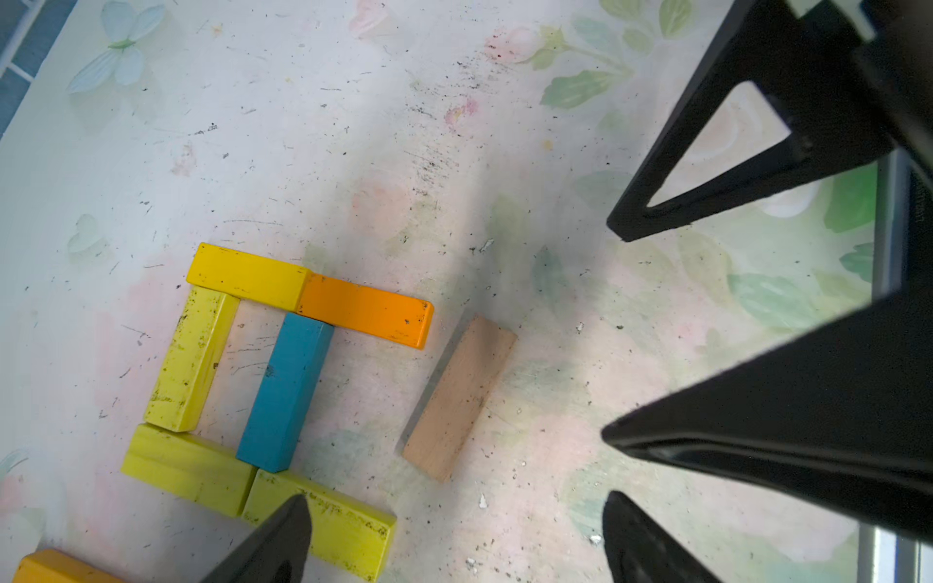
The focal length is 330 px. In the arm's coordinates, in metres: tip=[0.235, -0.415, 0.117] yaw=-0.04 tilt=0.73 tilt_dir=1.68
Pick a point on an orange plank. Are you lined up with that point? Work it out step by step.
Orange plank: at (377, 312)
Going straight down, the gripper lands at: (479, 448)
Gap right in the picture ≈ -0.062 m
Gap up in the picture ≈ 0.078 m
Picture right, in the arm's axes = (cos(yaw), sin(yaw)) = (cos(-0.04), sin(-0.04)) = (0.999, -0.040)
Picture up, in the arm's axes = (-sin(yaw), cos(yaw)) = (0.040, 0.999)
Move = gap right × picture right + gap up × picture up = -0.062 × (0.999, -0.040) + 0.078 × (0.040, 0.999) = (-0.059, 0.080) m
Target = tip + move = (0.235, -0.415) + (-0.059, 0.080) = (0.176, -0.335) m
Length of the move = √((-0.059)² + 0.080²) = 0.099 m
Lined up (within 0.02 m)? 0.099 ≥ 0.02, so no
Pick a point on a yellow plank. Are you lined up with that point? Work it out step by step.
Yellow plank: at (182, 464)
Going straight down, the gripper lands at: (479, 448)
Gap right in the picture ≈ -0.183 m
Gap up in the picture ≈ -0.008 m
Picture right, in the arm's axes = (cos(yaw), sin(yaw)) = (cos(-0.04), sin(-0.04)) = (0.999, -0.040)
Picture up, in the arm's axes = (-sin(yaw), cos(yaw)) = (0.040, 0.999)
Move = gap right × picture right + gap up × picture up = -0.183 × (0.999, -0.040) + (-0.008) × (0.040, 0.999) = (-0.183, -0.001) m
Target = tip + move = (0.235, -0.415) + (-0.183, -0.001) = (0.052, -0.416) m
Length of the move = √((-0.183)² + (-0.001)²) = 0.183 m
Lined up (within 0.02 m)? 0.183 ≥ 0.02, so no
